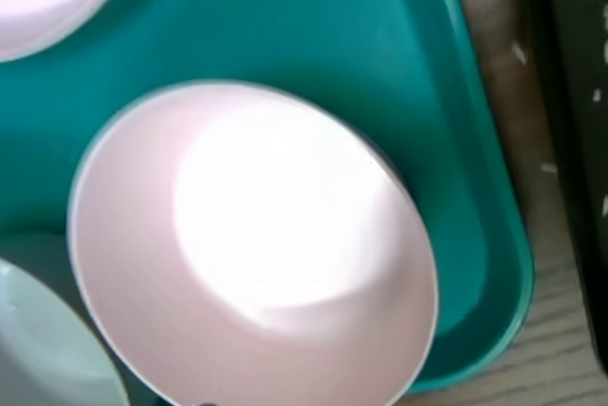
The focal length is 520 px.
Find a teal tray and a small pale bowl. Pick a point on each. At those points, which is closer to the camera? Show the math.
Teal tray: at (334, 28), depth ≈ 17.2 cm
Small pale bowl: at (255, 267), depth ≈ 20.8 cm
Compare the depths: 17.2 < 20.8
Closer to the camera: teal tray
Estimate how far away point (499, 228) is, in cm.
18.0
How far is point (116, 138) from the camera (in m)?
0.153
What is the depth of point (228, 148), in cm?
18.8
